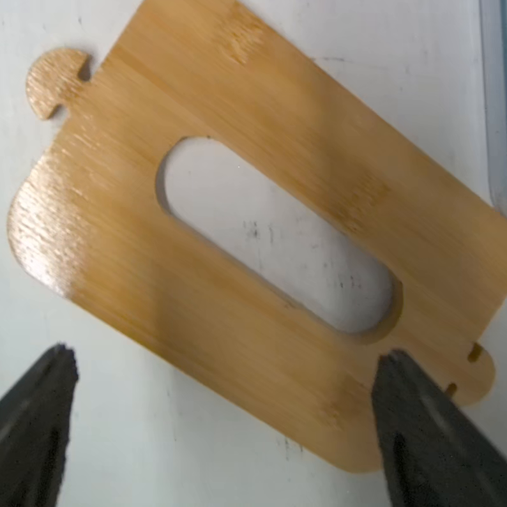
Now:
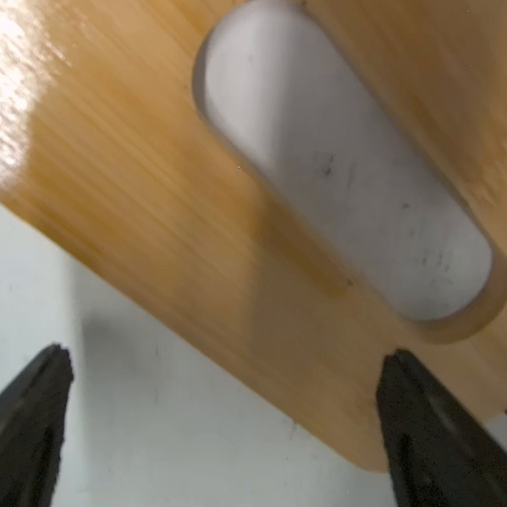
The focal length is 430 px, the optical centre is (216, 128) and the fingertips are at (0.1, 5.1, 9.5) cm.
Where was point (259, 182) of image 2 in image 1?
[212, 249]
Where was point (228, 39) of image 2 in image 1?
[173, 164]
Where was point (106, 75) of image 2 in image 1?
[108, 199]
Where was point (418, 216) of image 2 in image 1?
[326, 252]
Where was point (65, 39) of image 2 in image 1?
[82, 184]
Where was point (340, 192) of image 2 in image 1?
[267, 245]
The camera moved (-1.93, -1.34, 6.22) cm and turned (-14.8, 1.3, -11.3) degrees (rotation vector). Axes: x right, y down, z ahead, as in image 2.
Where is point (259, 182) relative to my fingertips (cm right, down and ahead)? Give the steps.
Match in image 1: (212, 249)
Lens distortion: small
Without the rotation = (212, 249) rotated by (14.8, -1.3, 11.3) degrees = (190, 132)
Parallax in x = 190 - 259 = -69 px
Pixels from centre = 190 - 216 = -26 px
Depth = (focal length * move right - pixels from centre * move ahead) / parallax = (430 * (-1.93) - (-26) * 6.22) / (-69) = (-829.9 - (-161.72)) / (-69) = -668.18 / (-69) = 9.7 cm
Right of the camera = (x - centre x) * depth / focal length = (259 - 216) * 9.7 / 430 = 1.0 cm
Down from the camera = (y - centre y) * depth / focal length = (182 - 128) * 9.7 / 430 = 1.2 cm
Offset = (right, down, depth) - fingertips = (1.0, 1.2, 9.7) - (0.1, 5.1, 9.5) = (0.9, -3.9, 0.2) cm
Is that point where the fingertips would close? no
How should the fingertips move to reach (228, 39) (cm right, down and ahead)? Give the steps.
Match in image 1: (173, 164)
Lens distortion: small
Without the rotation = (173, 164) rotated by (14.8, -1.3, 11.3) degrees = (167, 42)
Parallax in x = 167 - 228 = -61 px
Pixels from centre = 167 - 216 = -49 px
Depth = (focal length * move right - pixels from centre * move ahead) / parallax = (430 * (-1.93) - (-49) * 6.22) / (-61) = (-829.9 - (-304.78)) / (-61) = -525.12 / (-61) = 8.6 cm
Right of the camera = (x - centre x) * depth / focal length = (228 - 216) * 8.6 / 430 = 0.2 cm
Down from the camera = (y - centre y) * depth / focal length = (39 - 128) * 8.6 / 430 = -1.8 cm
Offset = (right, down, depth) - fingertips = (0.2, -1.8, 8.6) - (0.1, 5.1, 9.5) = (0.1, -6.9, -0.9) cm
Is that point where the fingertips would close? no
